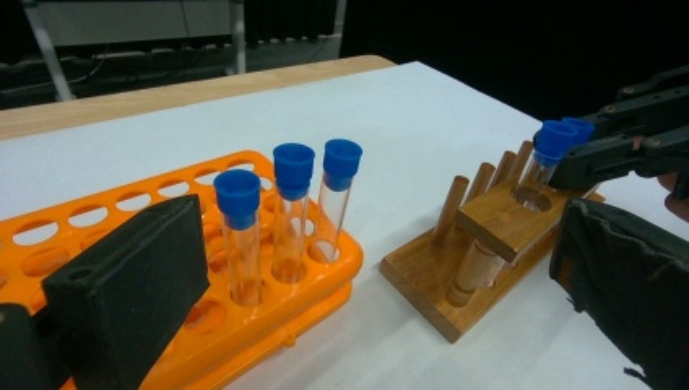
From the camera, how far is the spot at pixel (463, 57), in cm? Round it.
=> It's 113 centimeters away.
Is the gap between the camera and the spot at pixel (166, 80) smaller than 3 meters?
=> Yes.
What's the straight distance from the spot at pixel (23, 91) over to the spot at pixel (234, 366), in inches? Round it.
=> Around 77 inches.
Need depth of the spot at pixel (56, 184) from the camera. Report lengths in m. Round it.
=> The camera is 0.27 meters from the spot at pixel (56, 184).
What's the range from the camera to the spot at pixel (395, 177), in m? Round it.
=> The depth is 0.34 meters.
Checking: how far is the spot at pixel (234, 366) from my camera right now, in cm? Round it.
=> Close to 17 centimeters.
